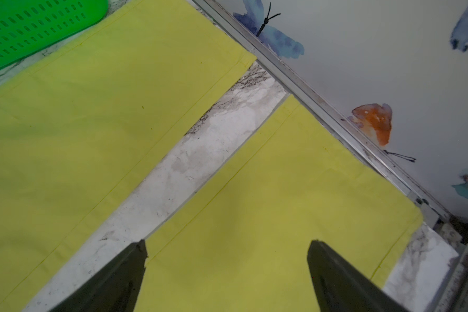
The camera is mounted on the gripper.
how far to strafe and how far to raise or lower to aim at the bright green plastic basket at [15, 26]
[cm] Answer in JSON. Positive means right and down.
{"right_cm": -21.6, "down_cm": -11.7}
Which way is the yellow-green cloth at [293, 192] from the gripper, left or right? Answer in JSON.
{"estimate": "right"}
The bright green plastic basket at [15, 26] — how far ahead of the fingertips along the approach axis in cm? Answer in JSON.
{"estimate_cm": 15.4}
